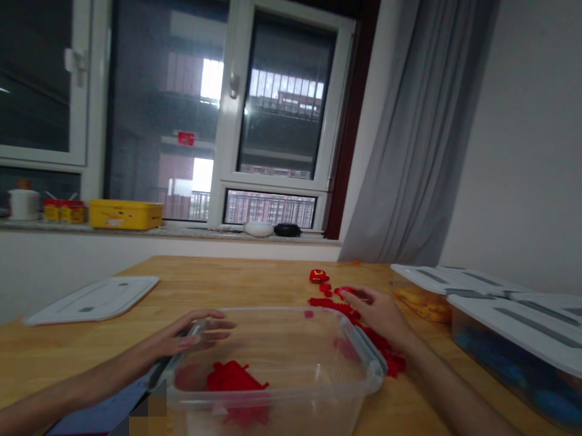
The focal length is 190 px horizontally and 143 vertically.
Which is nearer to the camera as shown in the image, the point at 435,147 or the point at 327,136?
the point at 435,147

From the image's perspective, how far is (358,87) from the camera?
3.087 feet

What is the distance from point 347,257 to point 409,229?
14.75 inches

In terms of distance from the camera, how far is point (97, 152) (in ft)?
3.036

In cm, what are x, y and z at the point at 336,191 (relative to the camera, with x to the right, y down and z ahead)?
(23.8, -18.0, 99.5)

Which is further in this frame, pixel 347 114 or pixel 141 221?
pixel 347 114

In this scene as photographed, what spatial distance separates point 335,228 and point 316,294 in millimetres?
485

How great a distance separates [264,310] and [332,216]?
2.162ft

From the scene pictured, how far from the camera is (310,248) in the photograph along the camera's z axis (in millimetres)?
975

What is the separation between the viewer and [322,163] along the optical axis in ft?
3.510

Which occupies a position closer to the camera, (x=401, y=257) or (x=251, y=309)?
(x=251, y=309)

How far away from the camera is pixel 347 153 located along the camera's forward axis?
0.966 metres

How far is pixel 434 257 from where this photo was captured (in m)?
1.001

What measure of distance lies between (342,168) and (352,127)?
0.274 m

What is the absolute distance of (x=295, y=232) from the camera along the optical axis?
0.997 metres

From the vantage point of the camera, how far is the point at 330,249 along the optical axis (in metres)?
0.997

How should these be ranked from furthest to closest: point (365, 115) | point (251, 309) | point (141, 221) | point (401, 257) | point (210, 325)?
point (401, 257), point (365, 115), point (141, 221), point (251, 309), point (210, 325)

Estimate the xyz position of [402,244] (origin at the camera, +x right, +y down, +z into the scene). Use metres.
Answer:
(0.593, 0.189, 1.000)

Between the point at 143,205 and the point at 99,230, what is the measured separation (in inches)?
8.53

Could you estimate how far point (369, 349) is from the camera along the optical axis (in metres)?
0.253

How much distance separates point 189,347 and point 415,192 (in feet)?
3.551

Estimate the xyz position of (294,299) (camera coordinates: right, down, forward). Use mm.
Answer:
(12, 321, 571)

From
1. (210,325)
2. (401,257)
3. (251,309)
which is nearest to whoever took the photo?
(210,325)
